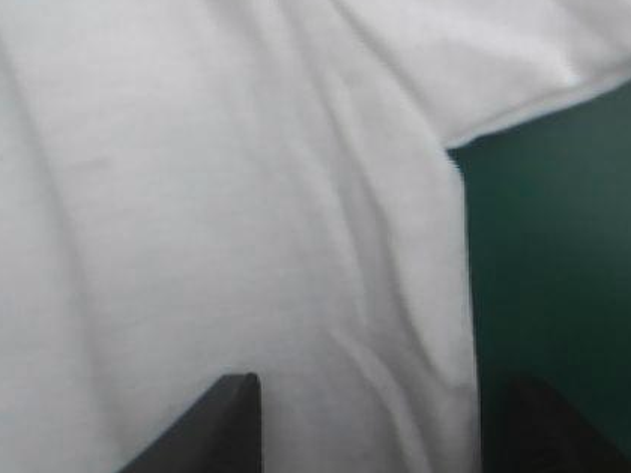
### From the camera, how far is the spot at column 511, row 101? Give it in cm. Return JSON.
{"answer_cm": 11.2}

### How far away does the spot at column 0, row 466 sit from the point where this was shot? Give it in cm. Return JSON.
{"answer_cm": 13.9}

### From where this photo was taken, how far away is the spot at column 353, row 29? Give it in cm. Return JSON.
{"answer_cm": 11.5}

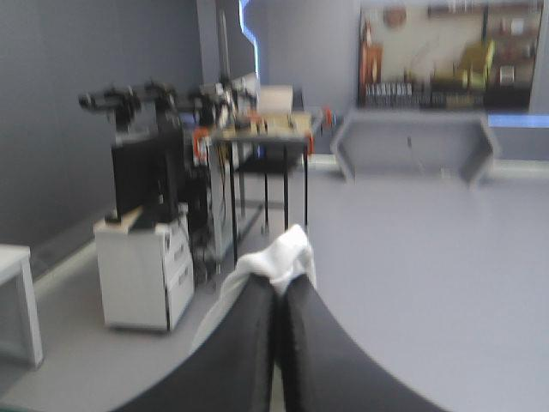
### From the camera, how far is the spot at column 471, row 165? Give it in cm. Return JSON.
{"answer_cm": 469.8}

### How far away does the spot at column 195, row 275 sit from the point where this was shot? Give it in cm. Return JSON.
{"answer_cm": 280.8}

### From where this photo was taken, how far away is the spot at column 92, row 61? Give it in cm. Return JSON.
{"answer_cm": 333.5}

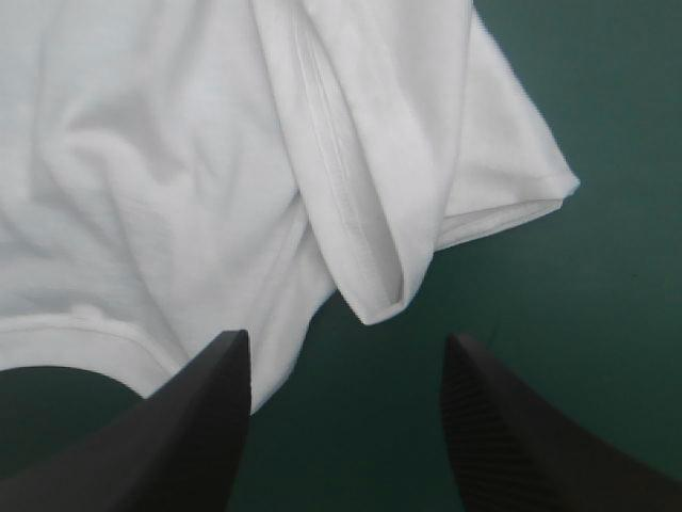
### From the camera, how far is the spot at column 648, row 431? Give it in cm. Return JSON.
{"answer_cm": 22.5}

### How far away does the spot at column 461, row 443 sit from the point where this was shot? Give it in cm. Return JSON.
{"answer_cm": 10.5}

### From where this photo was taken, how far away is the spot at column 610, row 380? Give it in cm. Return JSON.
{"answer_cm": 22.5}

